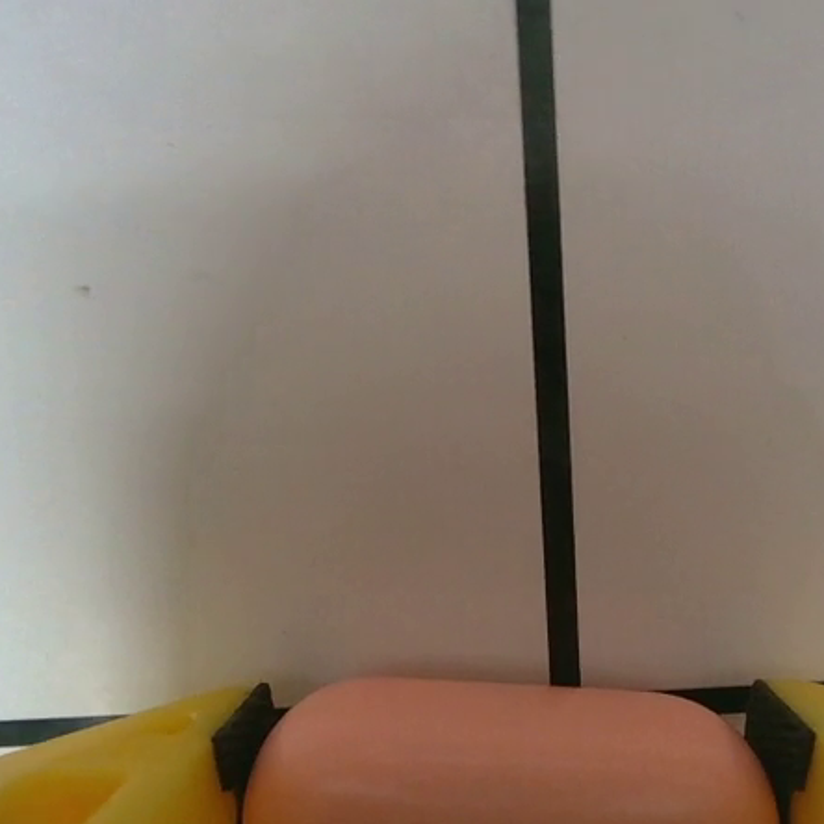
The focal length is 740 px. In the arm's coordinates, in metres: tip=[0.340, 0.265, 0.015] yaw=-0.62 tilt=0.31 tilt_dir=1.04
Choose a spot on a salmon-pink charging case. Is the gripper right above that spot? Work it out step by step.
Salmon-pink charging case: pixel (503, 798)
Going straight down, the gripper lands at: (509, 723)
Offset right in the image: about 0.000 m
Offset up in the image: about 0.002 m
Image right, in the arm's axes = (cos(yaw), sin(yaw)) = (cos(-0.62), sin(-0.62)) = (0.814, -0.581)
Image up, in the arm's axes = (-sin(yaw), cos(yaw)) = (0.581, 0.814)
Move = offset right * image right + offset up * image up = 0.000 * (0.814, -0.581) + 0.002 * (0.581, 0.814) = (0.001, 0.002) m
Target = tip + move = (0.340, 0.265) + (0.001, 0.002) = (0.341, 0.267) m
Distance to move = sqrt(0.001^2 + 0.002^2) = 0.002 m
Lined up (within 0.02 m)? 0.002 < 0.02, so yes
